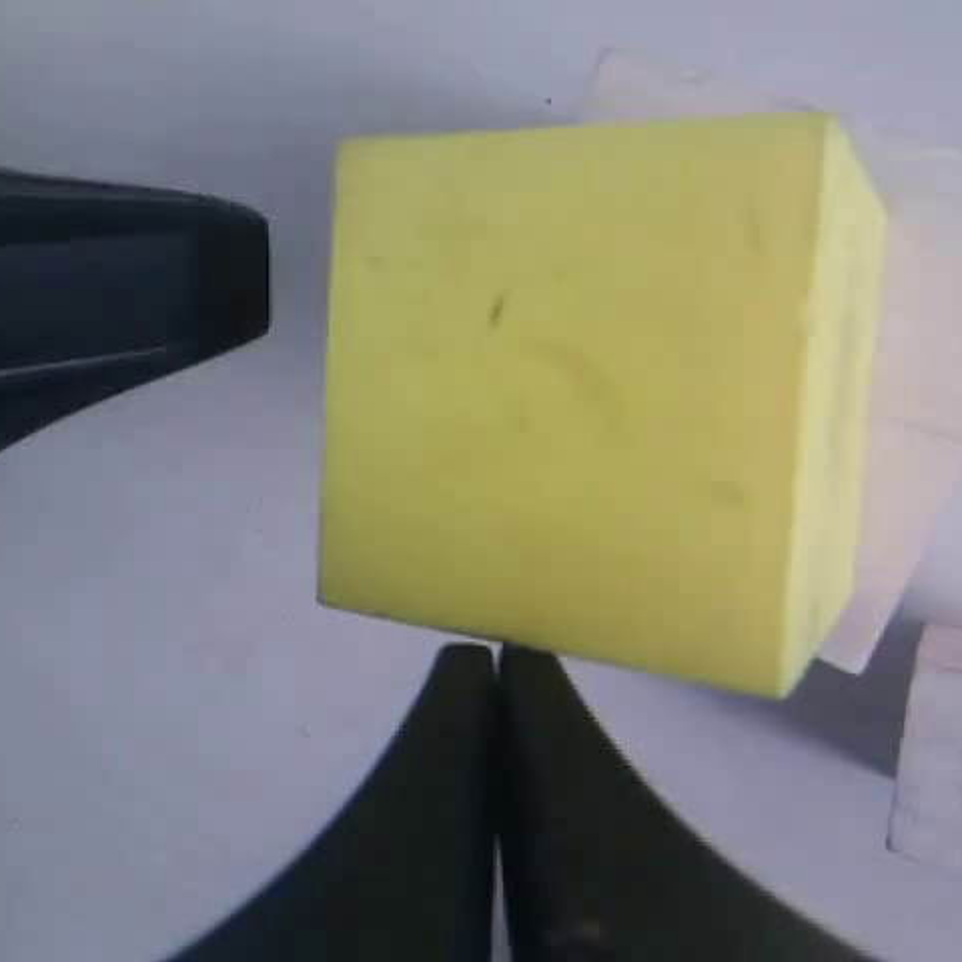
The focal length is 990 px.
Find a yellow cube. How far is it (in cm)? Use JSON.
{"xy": [600, 341], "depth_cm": 10.5}
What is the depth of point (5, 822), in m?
0.377
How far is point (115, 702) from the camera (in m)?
0.347
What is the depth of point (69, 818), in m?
0.360
